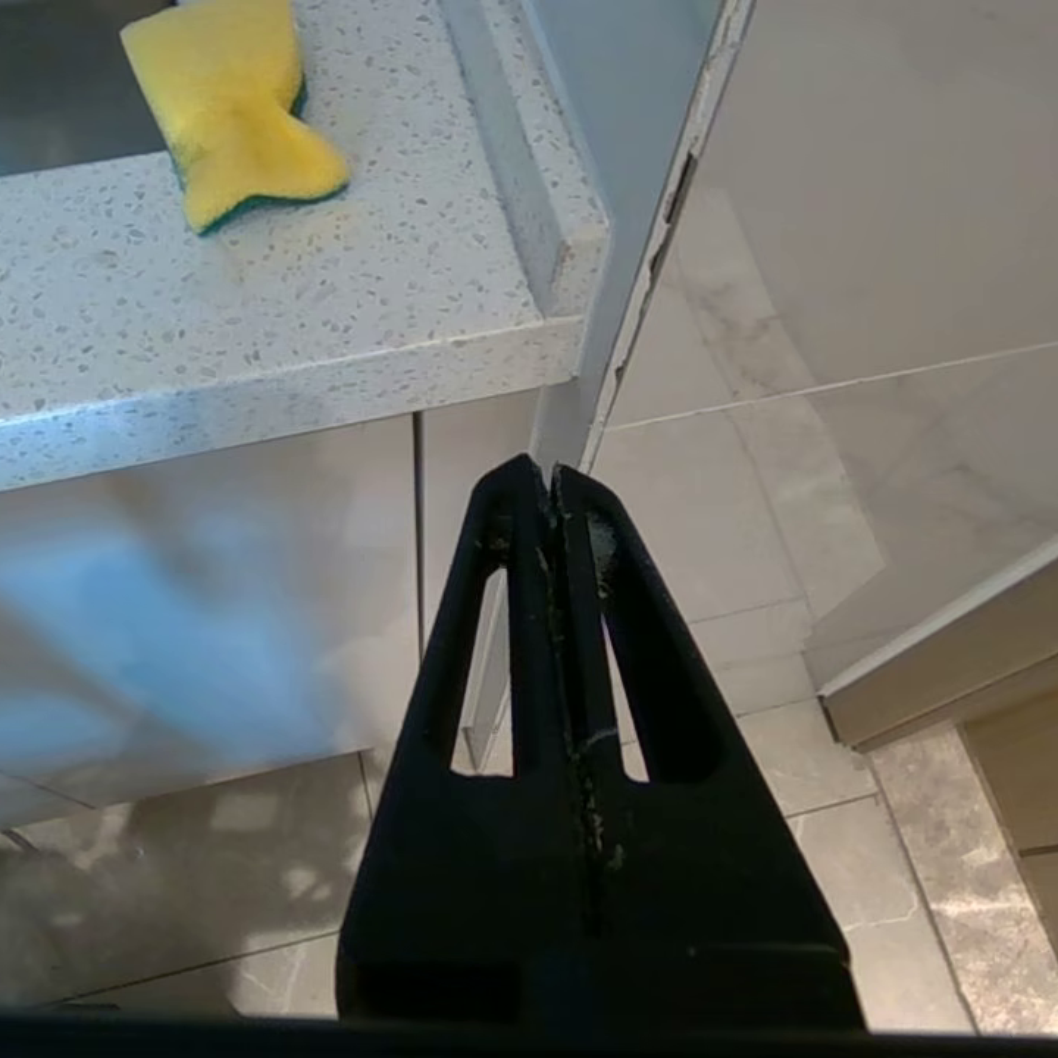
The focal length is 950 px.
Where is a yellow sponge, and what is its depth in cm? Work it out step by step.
Location: (229, 103)
Opposite edges: (162, 132), (302, 84)
Span in pixels = √((302 - 162)² + (132 - 84)²) = 148 px
Physical span ≈ 5.0 cm
Distance from the camera = focal length × physical span / span in pixels = 950 × 5.0 / 148 = 32.1 cm
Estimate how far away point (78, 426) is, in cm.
29.3
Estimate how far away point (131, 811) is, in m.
0.976
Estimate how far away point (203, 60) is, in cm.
31.9
